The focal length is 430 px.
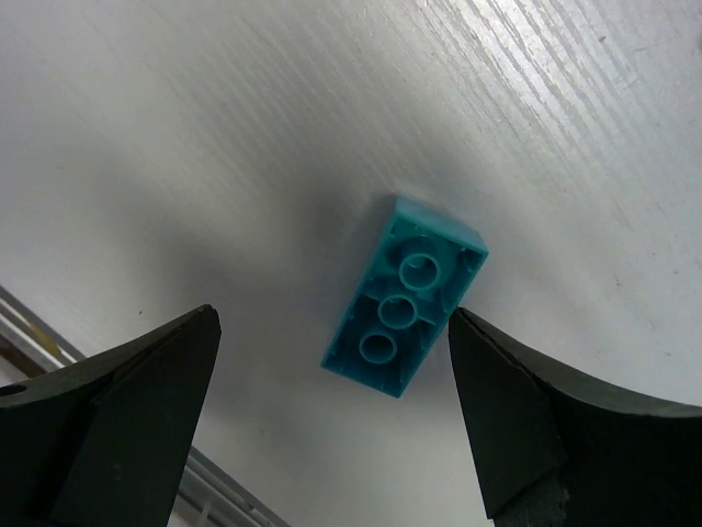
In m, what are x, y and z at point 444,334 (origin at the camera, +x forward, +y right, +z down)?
(0.169, 0.037, 0.025)

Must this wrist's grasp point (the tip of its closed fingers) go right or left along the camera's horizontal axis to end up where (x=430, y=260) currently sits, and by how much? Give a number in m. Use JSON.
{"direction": "right", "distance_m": 0.032}

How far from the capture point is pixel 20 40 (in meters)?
0.141

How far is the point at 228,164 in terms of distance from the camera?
150 mm

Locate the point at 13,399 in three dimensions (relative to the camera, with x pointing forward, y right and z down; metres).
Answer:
(0.071, -0.057, 0.022)

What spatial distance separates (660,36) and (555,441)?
119 mm

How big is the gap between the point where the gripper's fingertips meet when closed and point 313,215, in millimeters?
37

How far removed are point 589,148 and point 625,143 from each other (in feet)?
0.035

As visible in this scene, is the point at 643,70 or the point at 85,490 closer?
the point at 85,490

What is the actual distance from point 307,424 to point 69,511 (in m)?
0.127

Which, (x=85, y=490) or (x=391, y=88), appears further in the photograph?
(x=391, y=88)

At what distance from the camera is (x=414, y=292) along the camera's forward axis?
0.142m

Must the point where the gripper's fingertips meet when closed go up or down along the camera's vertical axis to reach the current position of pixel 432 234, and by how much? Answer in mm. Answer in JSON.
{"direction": "up", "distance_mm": 28}

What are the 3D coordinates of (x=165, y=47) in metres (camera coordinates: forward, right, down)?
(0.137, -0.060, -0.071)

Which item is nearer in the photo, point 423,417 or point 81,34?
point 81,34

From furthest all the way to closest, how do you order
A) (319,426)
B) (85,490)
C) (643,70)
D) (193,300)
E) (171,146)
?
(319,426)
(193,300)
(171,146)
(643,70)
(85,490)

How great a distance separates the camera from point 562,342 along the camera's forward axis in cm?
16.4

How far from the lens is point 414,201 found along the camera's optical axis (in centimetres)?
14.6

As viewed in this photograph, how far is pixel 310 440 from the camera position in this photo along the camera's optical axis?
0.200 meters

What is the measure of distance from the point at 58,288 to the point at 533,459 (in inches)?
7.45

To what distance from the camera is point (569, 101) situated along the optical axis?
5.13 inches

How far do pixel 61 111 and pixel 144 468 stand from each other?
0.125 meters

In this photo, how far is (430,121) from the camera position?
13.7cm

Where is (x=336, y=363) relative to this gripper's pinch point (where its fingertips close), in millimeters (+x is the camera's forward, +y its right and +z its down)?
(4, 1, 17)

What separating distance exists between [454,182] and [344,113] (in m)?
0.043

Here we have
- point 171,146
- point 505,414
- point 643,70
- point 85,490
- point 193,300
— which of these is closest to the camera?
point 85,490

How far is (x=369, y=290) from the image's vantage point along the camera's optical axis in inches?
5.50
